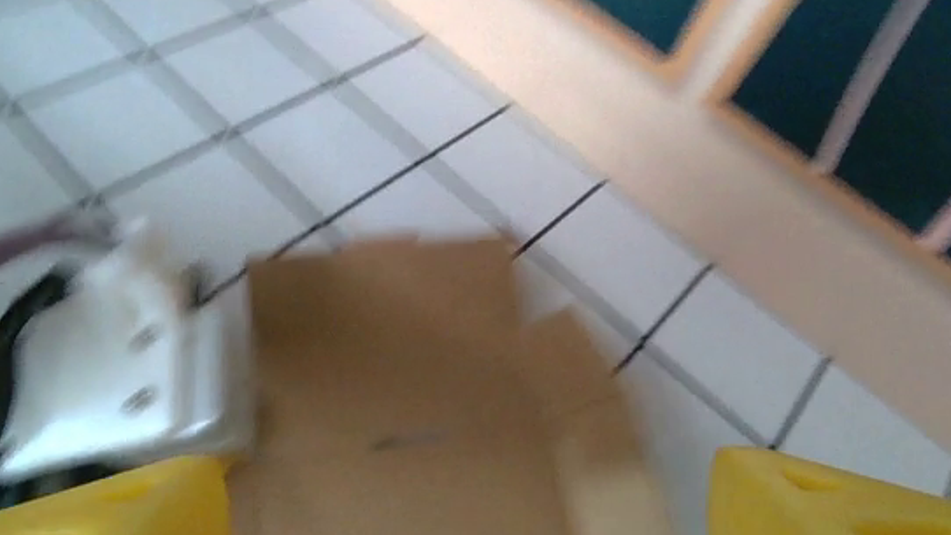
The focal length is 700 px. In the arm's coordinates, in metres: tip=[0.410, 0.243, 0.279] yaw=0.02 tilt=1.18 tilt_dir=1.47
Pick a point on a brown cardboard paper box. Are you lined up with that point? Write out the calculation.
Brown cardboard paper box: at (446, 488)
Going straight down, the gripper lands: below the picture
Offset right in the picture ≈ 0.064 m
Offset up in the picture ≈ 0.099 m
Picture right, in the arm's axes = (cos(yaw), sin(yaw)) = (cos(0.02), sin(0.02)) = (1.000, 0.020)
Picture up, in the arm's axes = (-sin(yaw), cos(yaw)) = (-0.020, 1.000)
Move = offset right × picture right + offset up × picture up = 0.064 × (1.000, 0.020) + 0.099 × (-0.020, 1.000) = (0.062, 0.100) m
Target = tip + move = (0.410, 0.243) + (0.062, 0.100) = (0.472, 0.343) m
Length of the move = √(0.062² + 0.100²) = 0.118 m
Lined up (within 0.02 m)? 0.118 ≥ 0.02, so no
